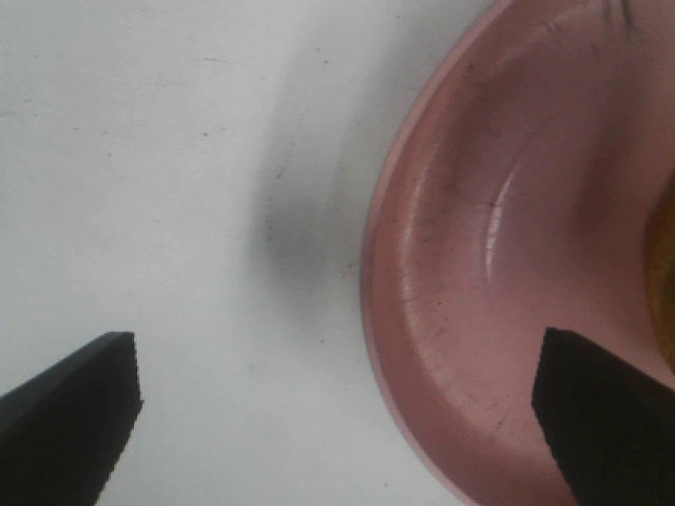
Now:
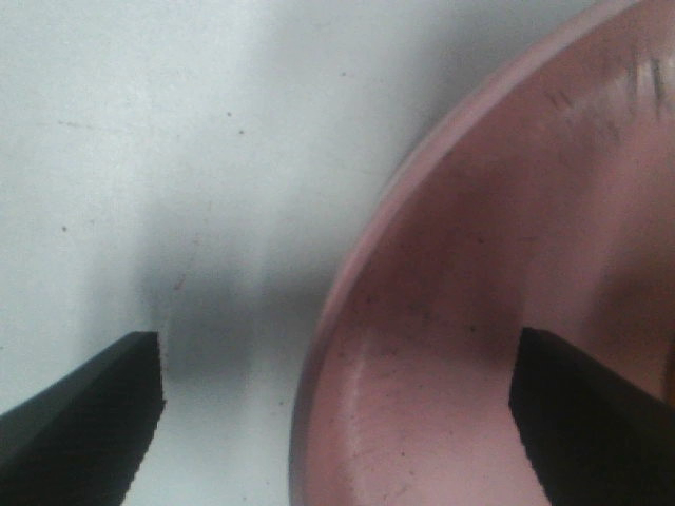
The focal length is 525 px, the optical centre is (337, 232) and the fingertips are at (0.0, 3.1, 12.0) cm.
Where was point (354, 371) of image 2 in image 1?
[403, 234]
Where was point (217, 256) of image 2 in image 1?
[306, 154]
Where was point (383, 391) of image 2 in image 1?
[424, 252]
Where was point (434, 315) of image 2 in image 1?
[461, 193]
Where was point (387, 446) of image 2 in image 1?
[428, 296]
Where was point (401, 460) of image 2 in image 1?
[438, 308]
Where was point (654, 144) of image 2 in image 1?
[630, 58]
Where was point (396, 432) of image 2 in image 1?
[434, 285]
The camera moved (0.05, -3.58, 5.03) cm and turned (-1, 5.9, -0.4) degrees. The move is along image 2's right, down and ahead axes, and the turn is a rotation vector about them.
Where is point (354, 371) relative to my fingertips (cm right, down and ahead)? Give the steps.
Match in image 1: (403, 234)
Lens distortion: small
With the camera's turn undone = (403, 234) rotated by (1, -5.9, 0.4) degrees = (349, 225)
Shift in y = 225 − 371 = -146 px
Pixels from centre = 225 − 232 = -7 px
Depth = (focal length × move down − pixels from centre × move ahead) / shift = (525 × (-3.58) − (-7) × 5.03) / (-146) = (-1879.5 − (-35.21)) / (-146) = -1844.29 / (-146) = 12.6 cm
Right of the camera = (x − centre x) × depth / focal length = (354 − 337) × 12.6 / 525 = 0.4 cm
Down from the camera = (y − centre y) × depth / focal length = (371 − 232) × 12.6 / 525 = 3.3 cm
Offset = (right, down, depth) − fingertips = (0.4, 3.3, 12.6) − (0.0, 3.1, 12.0) = (0.4, 0.2, 0.6) cm
Would closing now pinch that exact spot? yes
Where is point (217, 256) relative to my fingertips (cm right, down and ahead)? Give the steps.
Match in image 1: (306, 154)
Lens distortion: small
With the camera's turn undone = (306, 154) rotated by (1, -5.9, 0.4) degrees = (252, 143)
Shift in y = 143 − 256 = -113 px
Pixels from centre = 143 − 232 = -89 px
Depth = (focal length × move down − pixels from centre × move ahead) / shift = (525 × (-3.58) − (-89) × 5.03) / (-113) = (-1879.5 − (-447.67)) / (-113) = -1431.83 / (-113) = 12.7 cm
Right of the camera = (x − centre x) × depth / focal length = (217 − 337) × 12.7 / 525 = -2.9 cm
Down from the camera = (y − centre y) × depth / focal length = (256 − 232) × 12.7 / 525 = 0.6 cm
Offset = (right, down, depth) − fingertips = (-2.9, 0.6, 12.7) − (0.0, 3.1, 12.0) = (-2.9, -2.5, 0.7) cm
Would closing now pinch that exact spot? no
